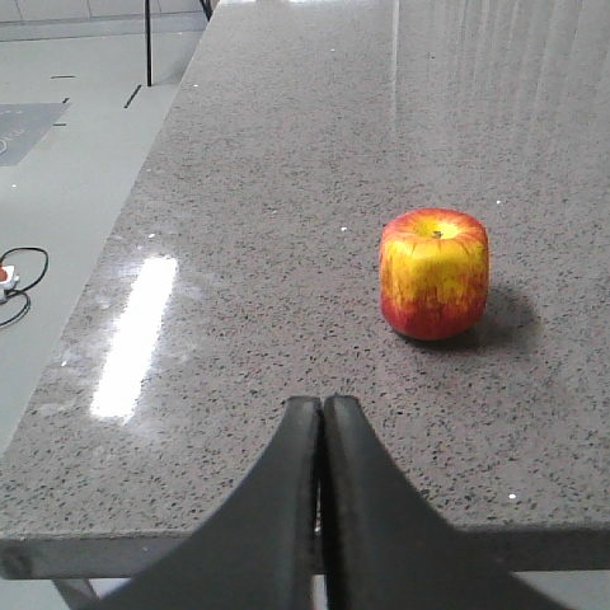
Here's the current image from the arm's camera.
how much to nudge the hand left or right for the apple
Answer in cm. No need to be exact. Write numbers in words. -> Right: six centimetres.
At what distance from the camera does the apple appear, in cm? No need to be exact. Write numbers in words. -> Thirty-four centimetres.
